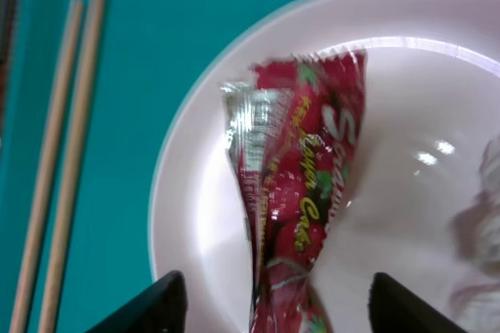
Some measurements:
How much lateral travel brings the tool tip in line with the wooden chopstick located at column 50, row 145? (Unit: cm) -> 13.1 cm to the left
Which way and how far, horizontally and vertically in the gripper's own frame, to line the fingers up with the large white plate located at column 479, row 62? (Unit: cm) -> 7.0 cm to the right, 6.1 cm up
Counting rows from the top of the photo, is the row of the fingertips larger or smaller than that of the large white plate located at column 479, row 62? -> larger
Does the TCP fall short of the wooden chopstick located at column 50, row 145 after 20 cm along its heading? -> no
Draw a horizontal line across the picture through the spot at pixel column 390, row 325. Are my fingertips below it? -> no
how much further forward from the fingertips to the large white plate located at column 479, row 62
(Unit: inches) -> 1.7 in
